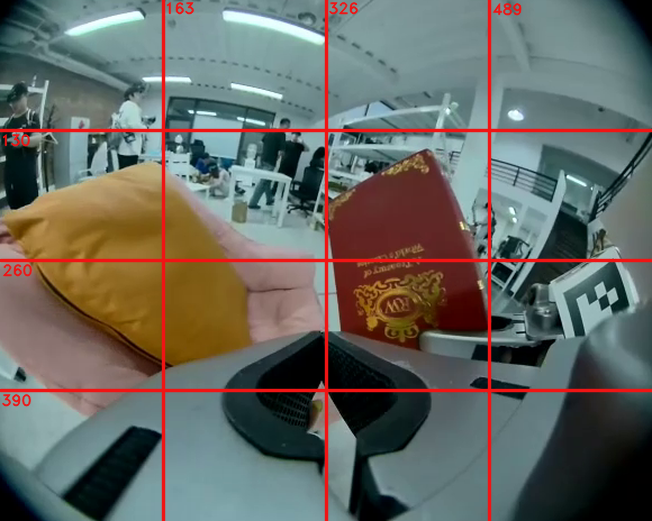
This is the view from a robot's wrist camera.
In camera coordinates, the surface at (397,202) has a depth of 19.3 centimeters.
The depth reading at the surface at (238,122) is 395.7 centimeters.
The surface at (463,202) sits 135.7 centimeters from the camera.
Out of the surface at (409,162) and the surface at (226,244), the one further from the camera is the surface at (226,244).
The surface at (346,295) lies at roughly 24.0 centimeters from the camera.
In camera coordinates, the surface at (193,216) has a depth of 32.2 centimeters.
